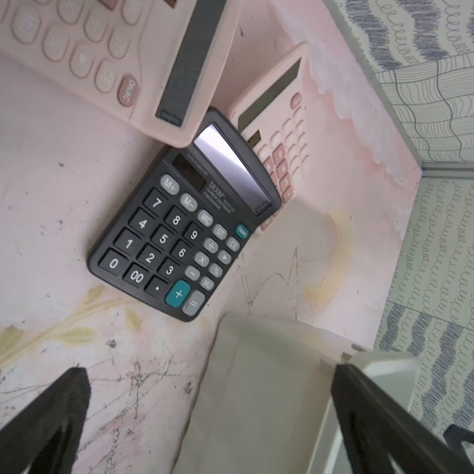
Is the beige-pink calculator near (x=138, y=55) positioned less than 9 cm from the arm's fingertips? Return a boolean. False
